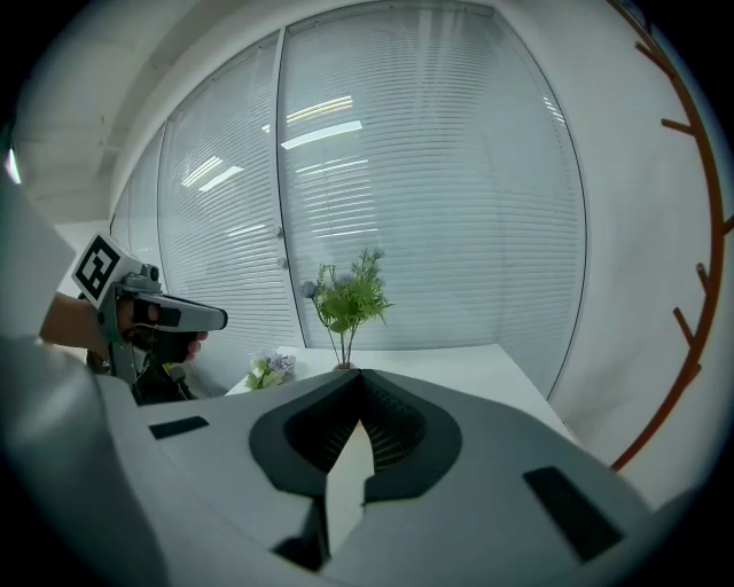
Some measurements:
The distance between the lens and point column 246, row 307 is 64.6 cm.
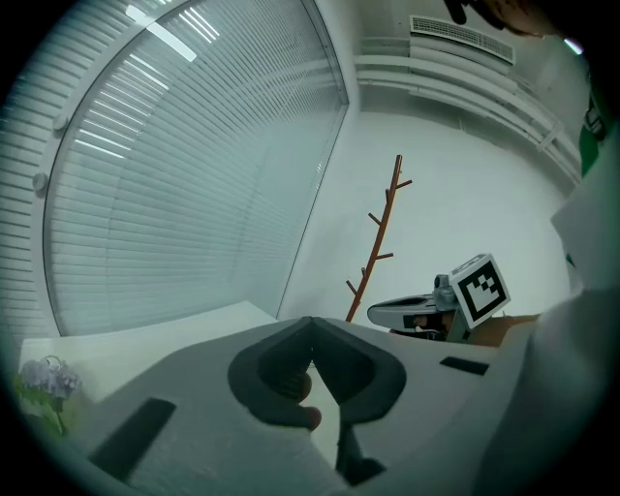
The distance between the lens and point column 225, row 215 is 43.9 cm.
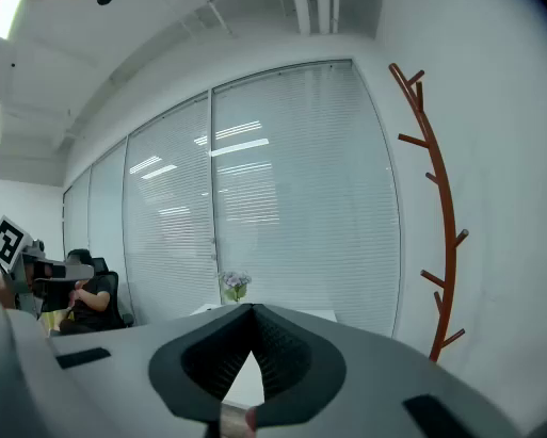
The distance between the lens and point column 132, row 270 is 114.3 cm.
